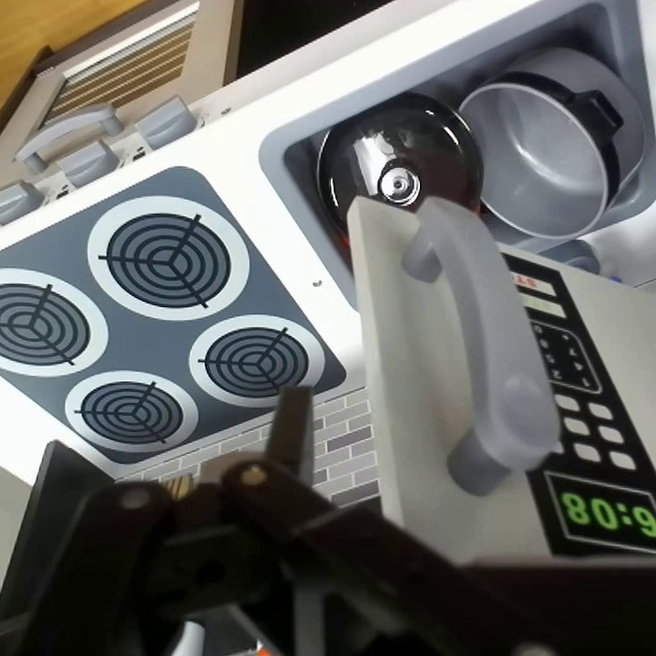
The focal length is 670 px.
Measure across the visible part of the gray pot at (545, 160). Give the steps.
True span: about 13.1 cm
Opposite edges: (535, 53), (581, 233)
Span in the image = sqrt((581 - 535)^2 + (233 - 53)^2) = 186 px
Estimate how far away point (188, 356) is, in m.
0.58
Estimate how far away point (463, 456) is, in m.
0.15
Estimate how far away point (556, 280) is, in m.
0.24
